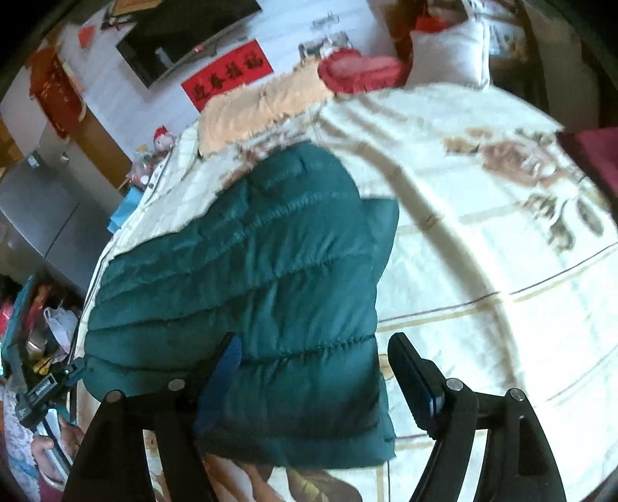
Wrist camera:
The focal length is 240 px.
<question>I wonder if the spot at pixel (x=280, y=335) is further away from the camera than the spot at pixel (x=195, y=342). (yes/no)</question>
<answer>No</answer>
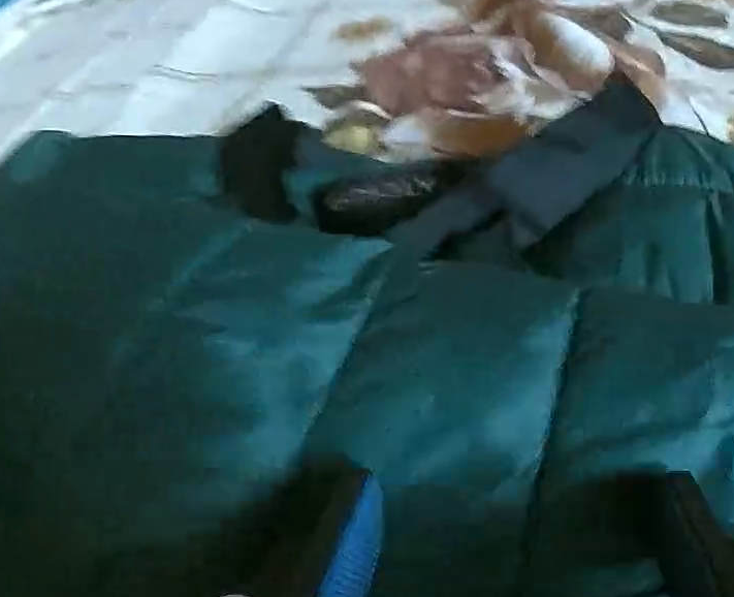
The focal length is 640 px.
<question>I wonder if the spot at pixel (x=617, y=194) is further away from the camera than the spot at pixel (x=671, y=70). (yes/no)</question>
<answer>No</answer>
